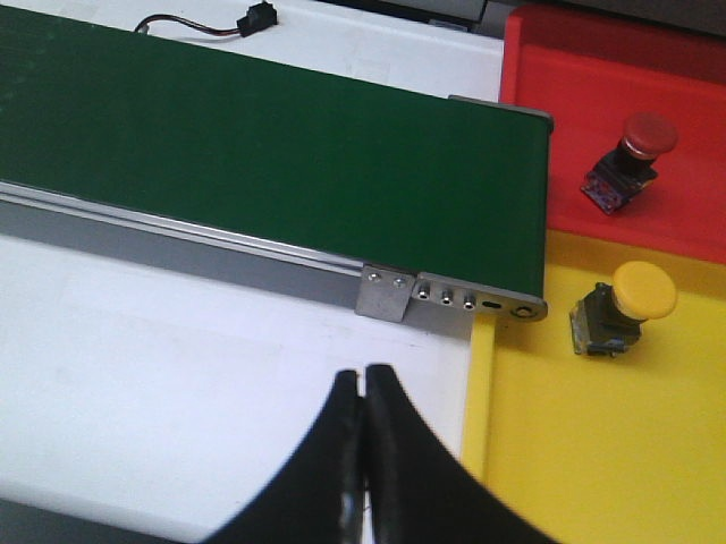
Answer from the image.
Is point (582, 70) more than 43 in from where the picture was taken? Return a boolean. False
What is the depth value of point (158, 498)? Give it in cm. 32.6 cm.
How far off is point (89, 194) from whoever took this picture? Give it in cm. 34.2 cm.
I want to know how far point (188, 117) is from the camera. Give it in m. 0.379 m.
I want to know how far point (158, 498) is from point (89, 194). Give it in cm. 18.5 cm.
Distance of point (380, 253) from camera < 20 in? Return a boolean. True
